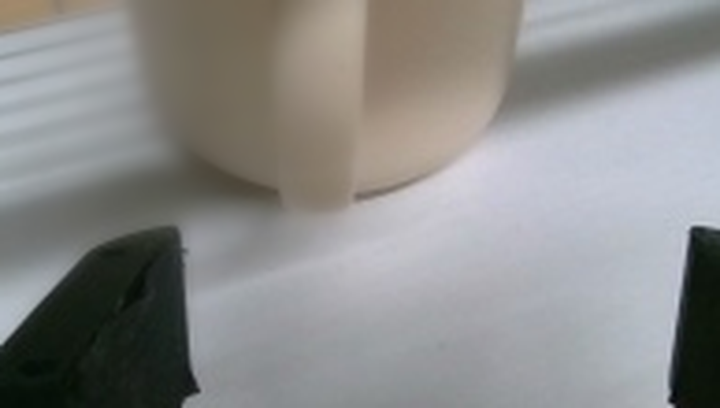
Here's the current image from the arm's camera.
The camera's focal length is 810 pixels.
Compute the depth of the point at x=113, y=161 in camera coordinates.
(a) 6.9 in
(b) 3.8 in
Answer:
(a)
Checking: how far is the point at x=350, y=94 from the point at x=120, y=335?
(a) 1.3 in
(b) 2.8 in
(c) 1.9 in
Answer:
(c)
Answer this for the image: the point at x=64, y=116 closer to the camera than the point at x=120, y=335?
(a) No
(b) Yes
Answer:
(a)
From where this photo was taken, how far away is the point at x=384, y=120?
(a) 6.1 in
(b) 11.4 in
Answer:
(a)
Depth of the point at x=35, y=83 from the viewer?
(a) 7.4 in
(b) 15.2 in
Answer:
(a)
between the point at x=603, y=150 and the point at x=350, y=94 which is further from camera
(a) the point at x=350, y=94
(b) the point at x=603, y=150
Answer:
(b)
